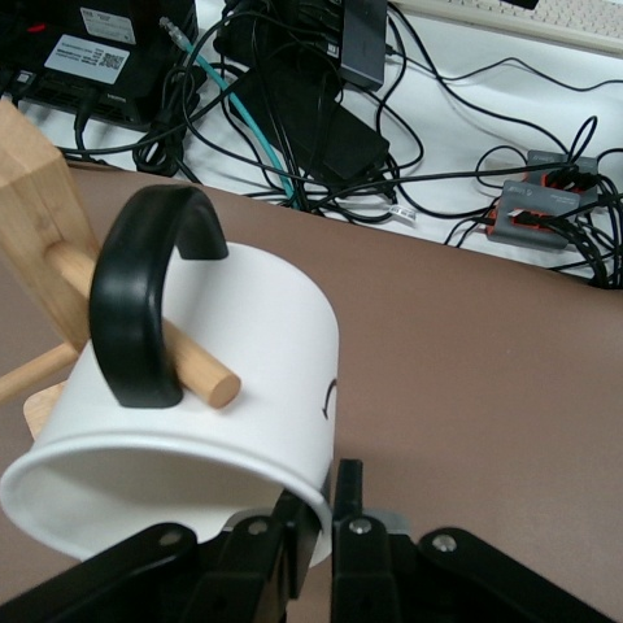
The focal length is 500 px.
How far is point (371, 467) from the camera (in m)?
0.448
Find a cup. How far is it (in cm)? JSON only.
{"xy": [112, 470], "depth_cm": 17.6}
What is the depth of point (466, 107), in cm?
66.9
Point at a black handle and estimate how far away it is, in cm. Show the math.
Pixel: (164, 217)
Endpoints: (116, 399), (185, 185)
Apparent size = √((185 - 116)² + (399 - 185)²) = 225 px
True size ≈ 5.9 cm
Depth = focal length × true size / apparent size = 500 × 5.9 / 225 = 13.1 cm
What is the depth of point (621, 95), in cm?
74.2
